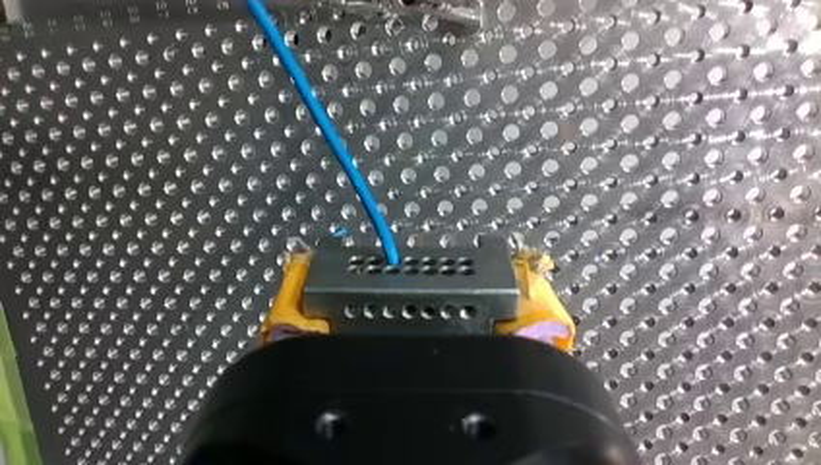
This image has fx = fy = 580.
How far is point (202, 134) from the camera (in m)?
0.360
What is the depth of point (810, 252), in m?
0.296
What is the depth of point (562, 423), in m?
0.074
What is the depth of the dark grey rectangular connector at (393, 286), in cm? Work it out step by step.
True span ≈ 4.2 cm
Opposite edges: (304, 288), (515, 285)
Apparent span = √((515 - 304)² + (288 - 285)²) = 211 px
Distance = focal length · true span / apparent span = 580 · 4.2 / 211 = 11.5 cm
